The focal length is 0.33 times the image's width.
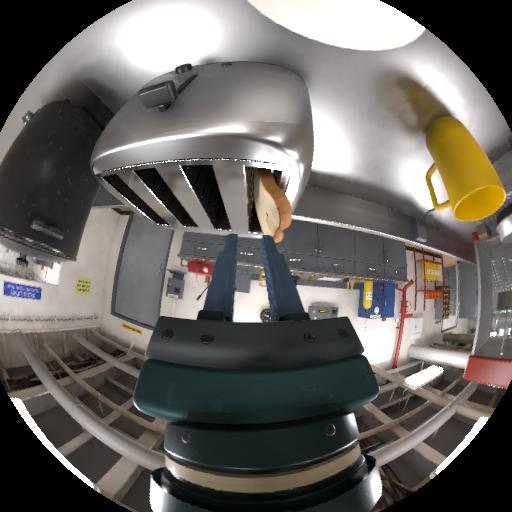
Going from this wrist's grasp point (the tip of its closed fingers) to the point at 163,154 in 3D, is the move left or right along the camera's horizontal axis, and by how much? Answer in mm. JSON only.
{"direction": "left", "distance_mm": 76}

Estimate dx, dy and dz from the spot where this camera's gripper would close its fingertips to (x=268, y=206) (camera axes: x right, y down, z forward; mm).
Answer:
(19, -38, 7)

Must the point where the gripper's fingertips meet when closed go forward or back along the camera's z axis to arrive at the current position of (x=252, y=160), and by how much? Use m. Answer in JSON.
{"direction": "back", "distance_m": 0.041}

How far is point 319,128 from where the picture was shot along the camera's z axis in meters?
0.24

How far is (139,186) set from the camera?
16.6 cm

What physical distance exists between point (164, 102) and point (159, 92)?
11mm

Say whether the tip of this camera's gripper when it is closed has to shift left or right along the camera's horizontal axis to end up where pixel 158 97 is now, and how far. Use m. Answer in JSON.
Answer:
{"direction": "left", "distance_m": 0.072}

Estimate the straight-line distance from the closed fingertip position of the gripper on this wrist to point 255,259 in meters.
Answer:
1.75

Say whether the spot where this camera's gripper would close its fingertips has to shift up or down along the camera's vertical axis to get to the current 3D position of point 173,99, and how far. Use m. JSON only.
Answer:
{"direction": "up", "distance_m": 0.111}

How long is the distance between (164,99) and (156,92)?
0.033 ft

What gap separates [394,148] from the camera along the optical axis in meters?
0.22

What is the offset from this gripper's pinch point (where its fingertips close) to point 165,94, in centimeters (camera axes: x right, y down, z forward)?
(-6.4, -11.2, -9.0)

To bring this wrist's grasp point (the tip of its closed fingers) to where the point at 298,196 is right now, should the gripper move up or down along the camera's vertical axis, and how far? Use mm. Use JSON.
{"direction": "up", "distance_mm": 50}

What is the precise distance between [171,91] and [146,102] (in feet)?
0.09

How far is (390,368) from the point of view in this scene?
215.3 centimetres

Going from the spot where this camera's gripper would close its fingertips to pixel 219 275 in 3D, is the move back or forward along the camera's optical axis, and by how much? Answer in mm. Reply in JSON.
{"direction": "back", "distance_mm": 65}

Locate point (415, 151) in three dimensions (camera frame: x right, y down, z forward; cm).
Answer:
(33.3, -21.8, 19.7)

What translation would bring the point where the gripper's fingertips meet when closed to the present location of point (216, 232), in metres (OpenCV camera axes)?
(-0.069, -0.031, 0.150)

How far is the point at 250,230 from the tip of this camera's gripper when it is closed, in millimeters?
134

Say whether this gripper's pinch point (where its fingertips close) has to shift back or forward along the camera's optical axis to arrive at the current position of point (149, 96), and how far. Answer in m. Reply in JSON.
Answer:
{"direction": "back", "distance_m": 0.093}
